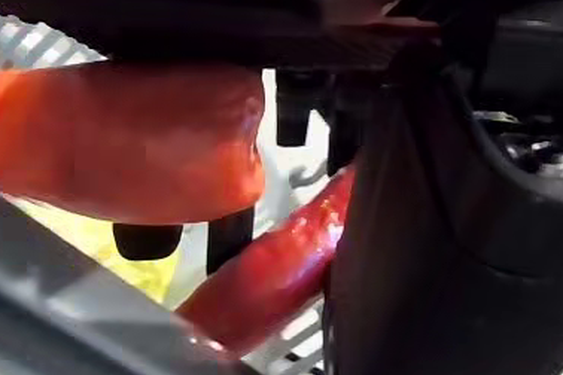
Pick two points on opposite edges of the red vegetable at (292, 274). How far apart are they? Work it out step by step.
Real size ≈ 2.3 cm
Opposite edges: (261, 236), (313, 299)
Apparent size = √((313 − 261)² + (299 − 236)²) = 82 px
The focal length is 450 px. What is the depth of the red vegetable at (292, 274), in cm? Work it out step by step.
Depth = focal length × real size / apparent size = 450 × 2.3 / 82 = 12.6 cm
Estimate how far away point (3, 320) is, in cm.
6.6
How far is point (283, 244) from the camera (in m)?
0.123
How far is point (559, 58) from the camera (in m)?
0.048
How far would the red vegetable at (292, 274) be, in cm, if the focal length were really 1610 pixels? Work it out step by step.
Depth = focal length × real size / apparent size = 1610 × 2.3 / 82 = 45.2 cm
